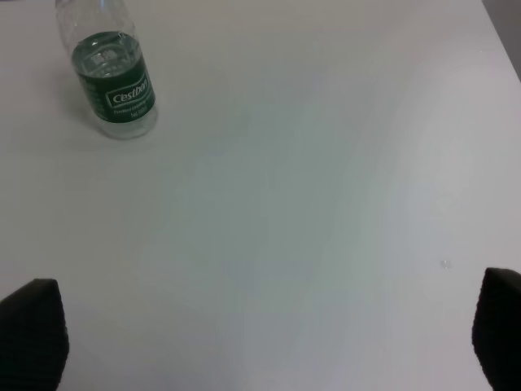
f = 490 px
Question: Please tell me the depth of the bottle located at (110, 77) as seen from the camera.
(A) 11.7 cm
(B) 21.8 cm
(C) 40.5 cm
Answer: (C) 40.5 cm

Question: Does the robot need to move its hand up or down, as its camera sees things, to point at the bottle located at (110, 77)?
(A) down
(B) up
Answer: (B) up

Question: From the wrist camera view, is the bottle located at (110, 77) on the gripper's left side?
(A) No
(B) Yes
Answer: (B) Yes

